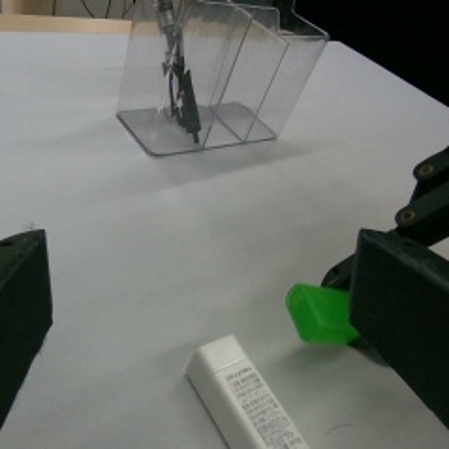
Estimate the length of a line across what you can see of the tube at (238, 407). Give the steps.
Real size ≈ 2.5 cm
Opposite edges: (214, 424), (269, 388)
Size in the image = √((269 − 214)² + (424 − 388)²) = 66 px
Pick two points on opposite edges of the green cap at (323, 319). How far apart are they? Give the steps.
Real size ≈ 2.2 cm
Opposite edges: (323, 288), (323, 342)
Size in the image = 342 − 288 = 54 px
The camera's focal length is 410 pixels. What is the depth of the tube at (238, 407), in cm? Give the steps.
Depth = focal length × real size ÷ size in the image = 410 × 2.5 ÷ 66 = 15.5 cm
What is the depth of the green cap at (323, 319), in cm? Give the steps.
Depth = focal length × real size ÷ size in the image = 410 × 2.2 ÷ 54 = 16.7 cm
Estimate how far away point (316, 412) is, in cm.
17.2
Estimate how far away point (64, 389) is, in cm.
15.2
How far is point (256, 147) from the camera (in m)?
0.324
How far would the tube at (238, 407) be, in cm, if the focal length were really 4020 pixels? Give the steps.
Depth = focal length × real size ÷ size in the image = 4020 × 2.5 ÷ 66 = 152.3 cm
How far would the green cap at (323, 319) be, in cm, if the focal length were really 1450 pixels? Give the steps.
Depth = focal length × real size ÷ size in the image = 1450 × 2.2 ÷ 54 = 59.1 cm
